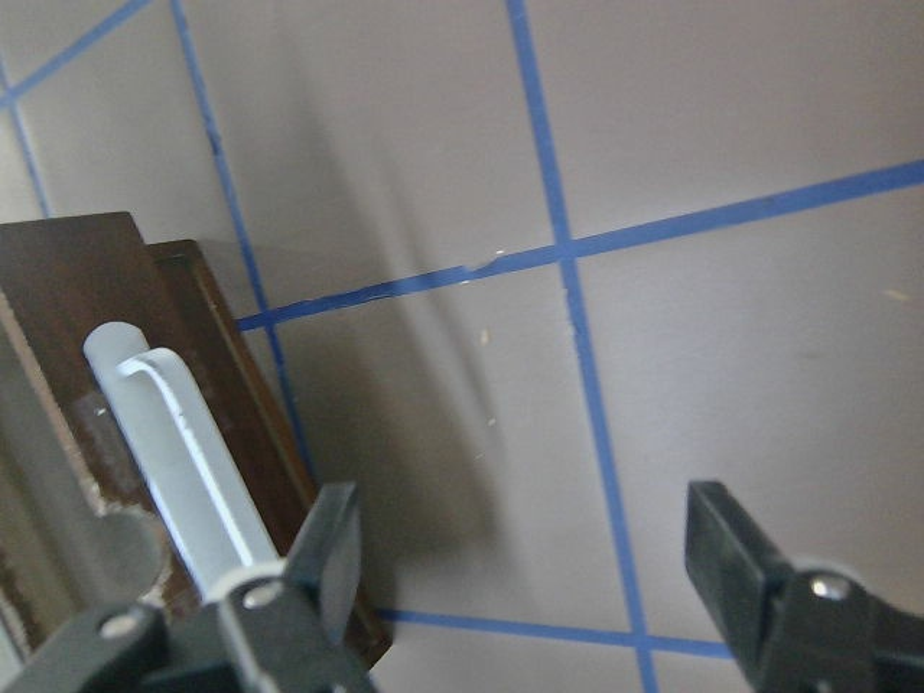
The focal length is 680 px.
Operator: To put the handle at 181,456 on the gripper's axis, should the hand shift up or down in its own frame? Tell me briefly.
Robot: You'd move down.
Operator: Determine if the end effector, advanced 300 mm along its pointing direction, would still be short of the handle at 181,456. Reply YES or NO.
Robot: NO
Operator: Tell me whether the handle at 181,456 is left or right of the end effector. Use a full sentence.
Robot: To reach the handle at 181,456, the hand has to go left.
